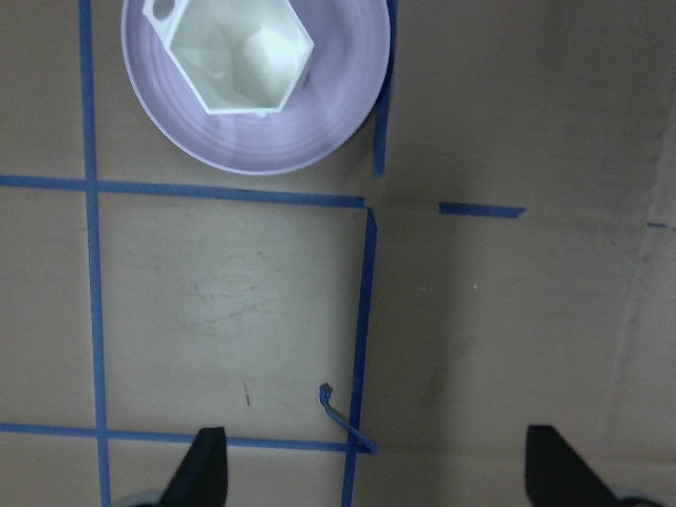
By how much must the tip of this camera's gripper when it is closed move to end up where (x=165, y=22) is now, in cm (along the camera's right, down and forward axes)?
(-11.8, -19.7, 13.2)

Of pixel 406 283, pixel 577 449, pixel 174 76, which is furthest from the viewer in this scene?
pixel 577 449

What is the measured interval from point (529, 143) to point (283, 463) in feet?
1.233

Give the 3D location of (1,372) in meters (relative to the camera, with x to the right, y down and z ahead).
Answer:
(-0.321, 0.113, 0.458)

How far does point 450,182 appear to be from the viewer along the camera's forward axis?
41.7cm

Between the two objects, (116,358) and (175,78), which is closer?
(175,78)

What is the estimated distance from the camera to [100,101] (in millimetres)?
400

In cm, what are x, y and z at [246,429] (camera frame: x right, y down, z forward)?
(-9.3, 17.1, 47.3)

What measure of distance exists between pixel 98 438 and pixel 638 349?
52.2 centimetres

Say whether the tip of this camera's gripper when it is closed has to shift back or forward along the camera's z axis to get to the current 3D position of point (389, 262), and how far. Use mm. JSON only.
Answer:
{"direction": "forward", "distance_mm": 273}

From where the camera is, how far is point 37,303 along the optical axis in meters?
0.441

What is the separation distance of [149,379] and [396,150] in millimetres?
310

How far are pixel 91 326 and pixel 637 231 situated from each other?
0.497 metres

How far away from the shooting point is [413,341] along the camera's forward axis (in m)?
0.452

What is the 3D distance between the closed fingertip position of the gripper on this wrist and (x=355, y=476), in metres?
0.365

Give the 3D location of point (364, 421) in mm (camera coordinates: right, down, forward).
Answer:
(22, 163, 471)

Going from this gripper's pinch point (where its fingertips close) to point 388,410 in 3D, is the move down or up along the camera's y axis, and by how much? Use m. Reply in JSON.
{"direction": "down", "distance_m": 0.093}

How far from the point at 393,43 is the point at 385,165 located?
0.096 m

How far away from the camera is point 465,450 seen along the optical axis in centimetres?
47.9

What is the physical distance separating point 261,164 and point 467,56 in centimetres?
18.7

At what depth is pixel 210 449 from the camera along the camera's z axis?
130mm

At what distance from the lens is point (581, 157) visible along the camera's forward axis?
1.353 ft

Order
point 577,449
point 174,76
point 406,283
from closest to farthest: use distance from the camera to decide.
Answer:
point 174,76
point 406,283
point 577,449

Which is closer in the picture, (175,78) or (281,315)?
(175,78)

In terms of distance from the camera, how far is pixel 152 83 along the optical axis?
0.382m

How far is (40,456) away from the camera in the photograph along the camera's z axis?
47.9 centimetres

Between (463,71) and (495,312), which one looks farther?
(495,312)
